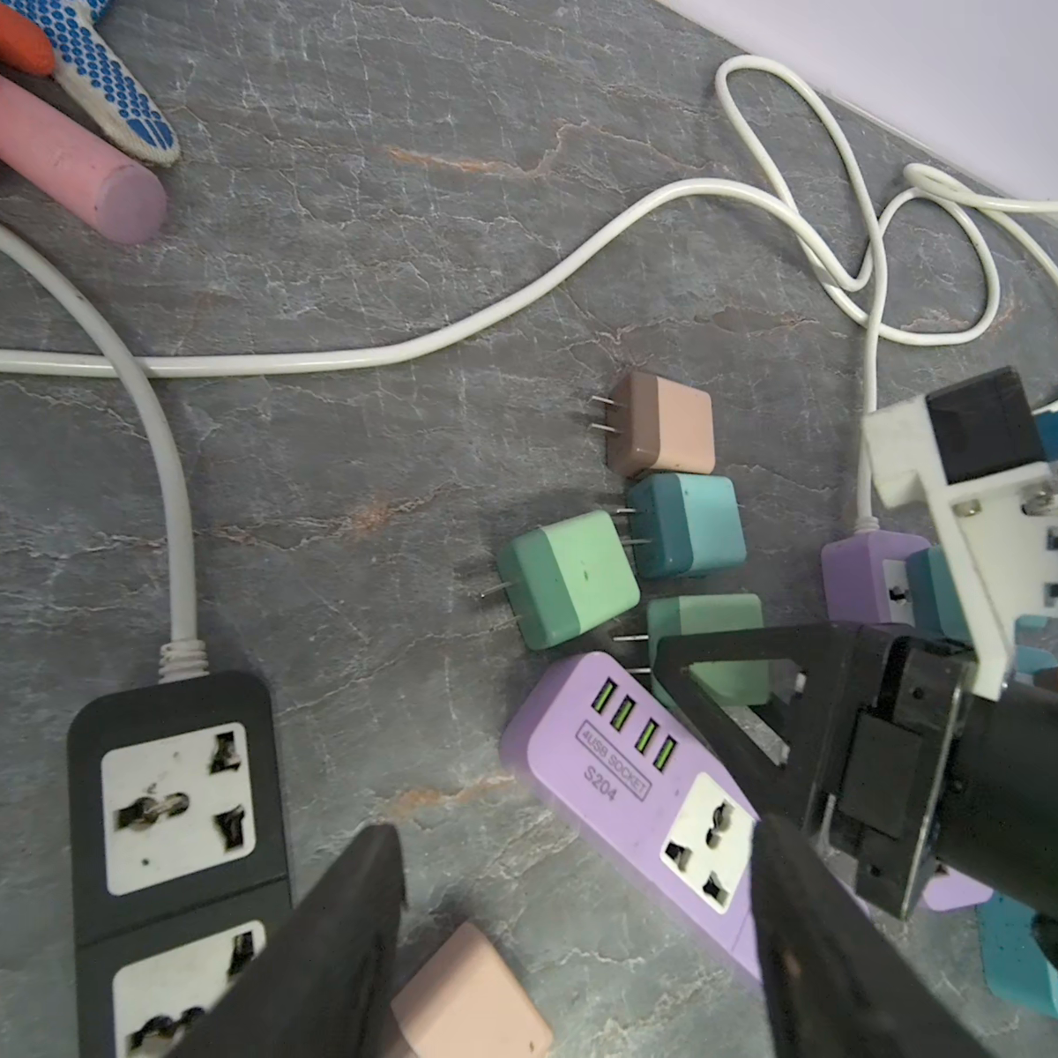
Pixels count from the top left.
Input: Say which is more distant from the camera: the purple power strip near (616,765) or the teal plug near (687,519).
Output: The teal plug.
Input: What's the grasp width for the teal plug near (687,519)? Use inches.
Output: 2.0 in.
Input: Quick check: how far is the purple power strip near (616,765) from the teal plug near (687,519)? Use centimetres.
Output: 10.1 cm.
